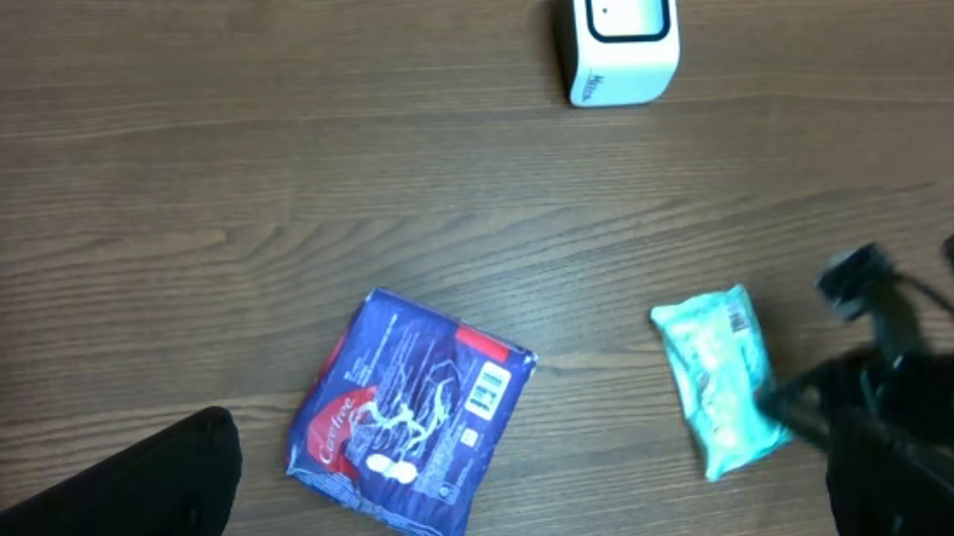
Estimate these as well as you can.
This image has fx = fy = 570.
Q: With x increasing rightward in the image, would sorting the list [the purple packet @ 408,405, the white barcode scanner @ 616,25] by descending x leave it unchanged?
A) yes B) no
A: B) no
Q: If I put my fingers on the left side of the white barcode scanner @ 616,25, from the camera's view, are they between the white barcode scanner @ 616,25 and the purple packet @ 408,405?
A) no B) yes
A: B) yes
